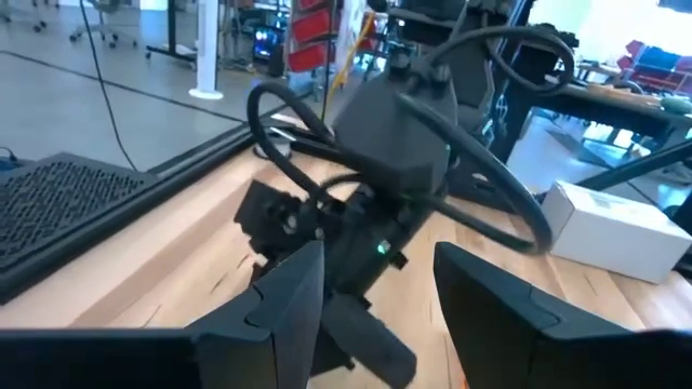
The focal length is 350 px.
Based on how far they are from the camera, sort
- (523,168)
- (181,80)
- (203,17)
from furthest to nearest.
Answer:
(181,80)
(523,168)
(203,17)

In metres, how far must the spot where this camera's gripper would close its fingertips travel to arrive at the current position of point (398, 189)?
0.087

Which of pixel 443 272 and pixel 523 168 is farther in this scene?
pixel 523 168

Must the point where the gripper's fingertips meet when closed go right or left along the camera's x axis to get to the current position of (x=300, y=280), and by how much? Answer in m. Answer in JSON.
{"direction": "left", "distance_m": 0.021}

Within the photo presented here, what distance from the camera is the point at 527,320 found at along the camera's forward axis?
0.061 m

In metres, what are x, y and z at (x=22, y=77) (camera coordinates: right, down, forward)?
(-2.578, -0.954, 2.741)

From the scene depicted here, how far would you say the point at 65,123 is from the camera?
2207 millimetres

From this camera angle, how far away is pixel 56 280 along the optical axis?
0.944 feet

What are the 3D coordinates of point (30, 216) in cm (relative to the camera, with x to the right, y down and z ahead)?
(-51.0, 3.0, 55.6)

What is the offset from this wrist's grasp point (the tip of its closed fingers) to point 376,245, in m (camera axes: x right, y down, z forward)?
(0.007, 0.010, 0.105)

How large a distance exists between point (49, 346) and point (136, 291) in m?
0.309

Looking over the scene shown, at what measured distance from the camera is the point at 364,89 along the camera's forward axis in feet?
0.651

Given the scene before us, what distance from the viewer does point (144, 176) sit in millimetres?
734

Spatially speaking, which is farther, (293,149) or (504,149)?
(504,149)

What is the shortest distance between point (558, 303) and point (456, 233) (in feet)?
1.469

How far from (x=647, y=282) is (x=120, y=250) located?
66.7cm

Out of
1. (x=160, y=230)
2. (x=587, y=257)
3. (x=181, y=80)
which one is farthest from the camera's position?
(x=181, y=80)

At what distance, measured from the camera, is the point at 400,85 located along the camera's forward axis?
0.197 meters

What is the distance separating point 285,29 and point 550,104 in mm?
3751

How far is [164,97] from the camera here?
303.5cm

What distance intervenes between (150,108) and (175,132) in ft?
1.658

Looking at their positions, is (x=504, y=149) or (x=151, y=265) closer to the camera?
(x=151, y=265)

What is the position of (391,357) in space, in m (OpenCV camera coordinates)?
(0.022, 0.081, 0.177)

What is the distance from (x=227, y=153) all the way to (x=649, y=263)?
0.630 metres

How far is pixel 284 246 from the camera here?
0.697ft

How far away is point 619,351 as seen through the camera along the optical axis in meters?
0.043

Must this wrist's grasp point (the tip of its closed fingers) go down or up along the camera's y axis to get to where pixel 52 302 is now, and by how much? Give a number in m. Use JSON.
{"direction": "down", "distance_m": 0.062}
